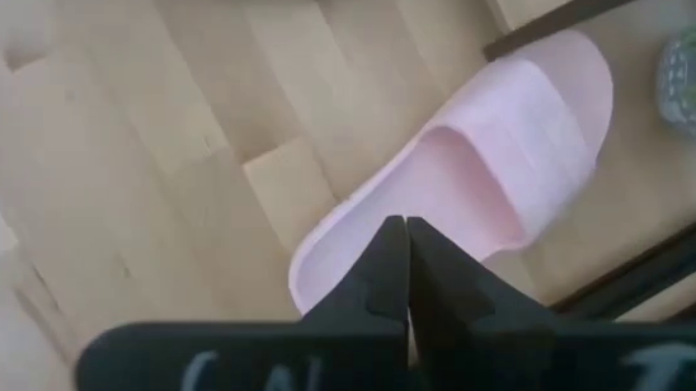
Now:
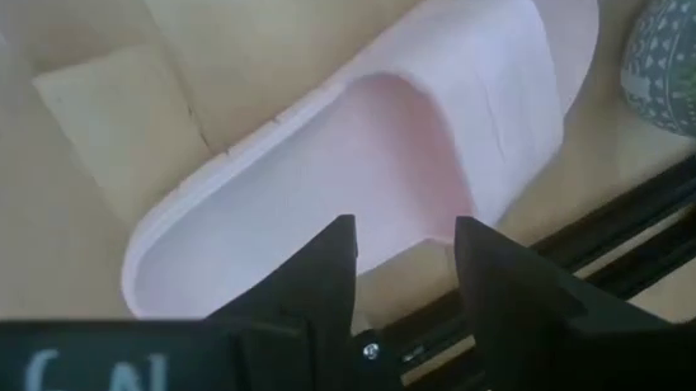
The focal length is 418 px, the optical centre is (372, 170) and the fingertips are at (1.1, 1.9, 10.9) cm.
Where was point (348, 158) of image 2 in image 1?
[426, 192]
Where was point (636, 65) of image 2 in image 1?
[664, 95]
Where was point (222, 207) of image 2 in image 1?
[346, 235]
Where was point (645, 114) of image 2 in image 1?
[690, 134]
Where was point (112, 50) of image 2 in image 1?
[280, 143]
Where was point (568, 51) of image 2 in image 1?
[588, 95]
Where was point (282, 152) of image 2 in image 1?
[381, 194]
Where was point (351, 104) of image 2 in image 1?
[423, 155]
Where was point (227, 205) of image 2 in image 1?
[349, 233]
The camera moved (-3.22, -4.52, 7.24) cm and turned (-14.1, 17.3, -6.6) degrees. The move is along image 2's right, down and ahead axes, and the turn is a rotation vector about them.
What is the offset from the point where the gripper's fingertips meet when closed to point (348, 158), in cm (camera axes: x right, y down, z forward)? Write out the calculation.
In image 1: (426, 192)
Lens distortion: small
With the camera's turn undone = (426, 192) rotated by (14.1, -17.3, 6.6) degrees = (301, 86)
Shift in y = 86 − 158 = -72 px
Pixels from centre = 86 − 170 = -84 px
Depth = (focal length × move down − pixels from centre × move ahead) / shift = (418 × (-4.52) − (-84) × 7.24) / (-72) = (-1889.36 − (-608.16)) / (-72) = -1281.2 / (-72) = 17.8 cm
Right of the camera = (x − centre x) × depth / focal length = (348 − 372) × 17.8 / 418 = -1.0 cm
Down from the camera = (y − centre y) × depth / focal length = (158 − 170) × 17.8 / 418 = -0.5 cm
From the fingertips = (right, down, depth) − fingertips = (-1.0, -0.5, 17.8) − (1.1, 1.9, 10.9) = (-2.1, -2.4, 6.9) cm
Between the fingers? no
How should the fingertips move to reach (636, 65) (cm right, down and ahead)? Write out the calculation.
In image 1: (664, 95)
Lens distortion: small
With the camera's turn undone = (664, 95) rotated by (14.1, -17.3, 6.6) degrees = (528, 27)
Shift in x = 528 − 636 = -108 px
Pixels from centre = 528 − 372 = 156 px
Depth = (focal length × move right − pixels from centre × move ahead) / shift = (418 × (-3.22) − 156 × 7.24) / (-108) = (-1345.96 − 1129.44) / (-108) = -2475.4 / (-108) = 22.9 cm
Right of the camera ≈ 14.6 cm
Down from the camera ≈ -5.9 cm
From the fingertips = (right, down, depth) − fingertips = (14.6, -5.9, 22.9) − (1.1, 1.9, 10.9) = (13.5, -7.8, 12.0) cm
Between the fingers? no
